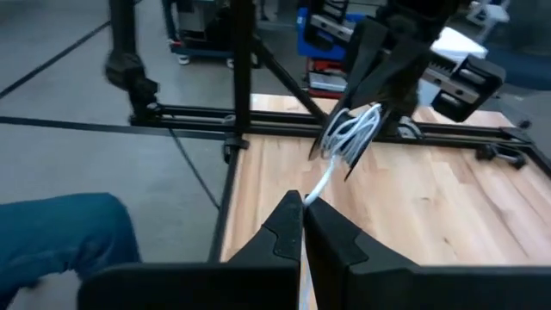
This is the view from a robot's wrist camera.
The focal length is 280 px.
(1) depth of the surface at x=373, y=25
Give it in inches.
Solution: It's about 9.2 in away.
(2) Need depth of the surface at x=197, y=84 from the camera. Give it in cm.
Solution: Around 222.7 cm.
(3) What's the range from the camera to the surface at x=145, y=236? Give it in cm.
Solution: Looks like 127.4 cm.
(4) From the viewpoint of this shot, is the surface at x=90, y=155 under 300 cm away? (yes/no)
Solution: Yes.
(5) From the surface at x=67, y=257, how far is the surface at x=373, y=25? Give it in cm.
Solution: approx 62.7 cm
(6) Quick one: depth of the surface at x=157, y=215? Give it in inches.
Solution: Looks like 53.5 in.
